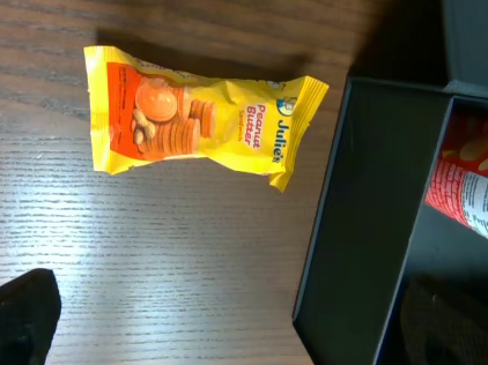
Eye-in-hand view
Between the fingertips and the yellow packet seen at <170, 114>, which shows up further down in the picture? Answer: the fingertips
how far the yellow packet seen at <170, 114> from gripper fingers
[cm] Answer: 10.8 centimeters
